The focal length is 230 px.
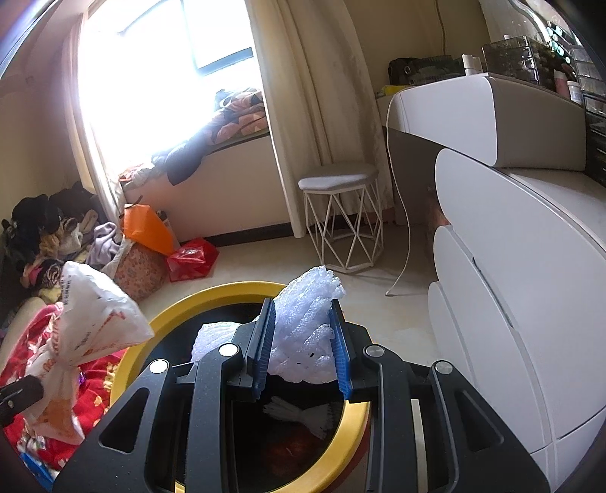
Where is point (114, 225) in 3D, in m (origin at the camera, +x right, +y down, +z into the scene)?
(-1.258, -0.154, 1.175)

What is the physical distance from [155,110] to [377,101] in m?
2.00

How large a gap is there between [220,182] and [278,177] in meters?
0.36

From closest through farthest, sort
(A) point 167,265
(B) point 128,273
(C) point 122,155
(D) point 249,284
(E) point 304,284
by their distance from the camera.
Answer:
(E) point 304,284 → (D) point 249,284 → (B) point 128,273 → (A) point 167,265 → (C) point 122,155

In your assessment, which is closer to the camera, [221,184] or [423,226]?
[423,226]

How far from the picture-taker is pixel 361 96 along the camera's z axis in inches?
34.62

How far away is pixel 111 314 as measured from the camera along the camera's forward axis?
10.8 cm

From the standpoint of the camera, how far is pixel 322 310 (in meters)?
0.10

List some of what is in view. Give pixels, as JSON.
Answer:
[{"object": "white dresser", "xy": [504, 266]}, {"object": "white wire stool", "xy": [341, 224]}, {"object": "white foam net", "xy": [303, 334]}]

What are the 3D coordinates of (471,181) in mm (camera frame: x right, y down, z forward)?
(283, -112, 301)

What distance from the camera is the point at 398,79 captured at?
0.79 m

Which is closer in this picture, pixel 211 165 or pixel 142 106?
pixel 211 165

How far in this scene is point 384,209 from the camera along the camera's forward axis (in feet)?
3.97

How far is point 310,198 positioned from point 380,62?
79.0 cm

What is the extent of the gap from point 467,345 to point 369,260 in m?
0.70

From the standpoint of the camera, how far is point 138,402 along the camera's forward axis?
43 mm

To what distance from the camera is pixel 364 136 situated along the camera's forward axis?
98.6 centimetres

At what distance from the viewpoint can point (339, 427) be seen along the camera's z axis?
0.12 metres
